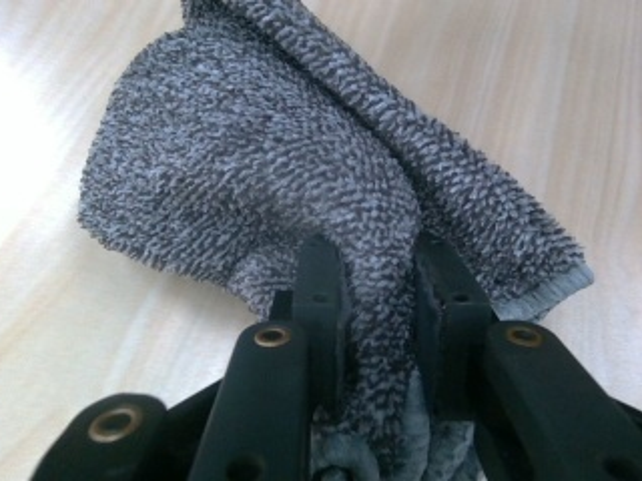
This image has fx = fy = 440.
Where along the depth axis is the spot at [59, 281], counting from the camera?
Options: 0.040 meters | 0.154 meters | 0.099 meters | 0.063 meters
0.154 meters
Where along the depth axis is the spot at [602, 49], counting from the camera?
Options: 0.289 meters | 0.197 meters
0.197 meters
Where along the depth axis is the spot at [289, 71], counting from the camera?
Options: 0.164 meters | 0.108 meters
0.108 meters
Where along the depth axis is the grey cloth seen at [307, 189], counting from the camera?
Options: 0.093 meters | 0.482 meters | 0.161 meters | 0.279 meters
0.093 meters
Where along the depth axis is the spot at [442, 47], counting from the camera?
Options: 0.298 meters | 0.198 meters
0.198 meters
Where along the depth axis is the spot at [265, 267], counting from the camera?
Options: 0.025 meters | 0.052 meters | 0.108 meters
0.108 meters
